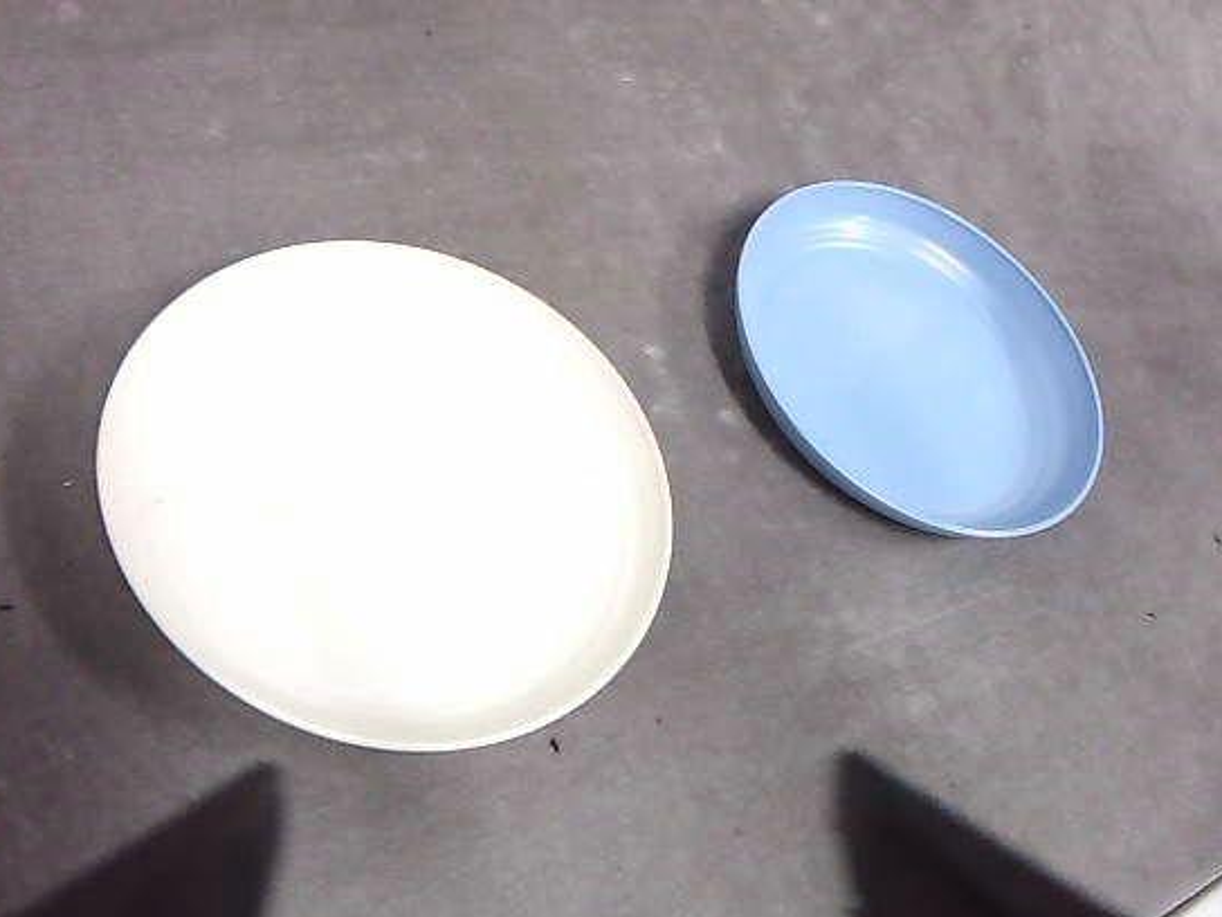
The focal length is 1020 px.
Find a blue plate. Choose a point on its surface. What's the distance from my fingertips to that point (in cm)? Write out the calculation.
Where the fingertips would meet: at (570, 786), depth ≈ 12.3 cm
Blue plate: at (917, 358), depth ≈ 50.9 cm
Ahead = object depth - fingertip depth = 50.9 - 12.3 = 38.6 cm
Right of the fingertips ≈ 17.5 cm
Down from the fingertips ≈ -12.0 cm
Total distance = √(ahead² + right² + down²) = √(38.6² + 17.5² + (-12.0)²) = 44.0 cm
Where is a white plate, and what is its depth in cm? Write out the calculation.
Position in the image: (387, 497)
Opposite edges: (122, 364), (647, 627)
Span in the image = √((647 - 122)² + (627 - 364)²) = 587 px
Actual span ≈ 20.1 cm
Depth = focal length × actual span / span in the image = 1020 × 20.1 / 587 = 34.9 cm
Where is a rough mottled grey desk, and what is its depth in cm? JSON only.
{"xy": [504, 115], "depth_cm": 49.1}
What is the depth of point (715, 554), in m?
0.422
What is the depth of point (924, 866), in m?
0.097
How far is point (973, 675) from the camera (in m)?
0.439
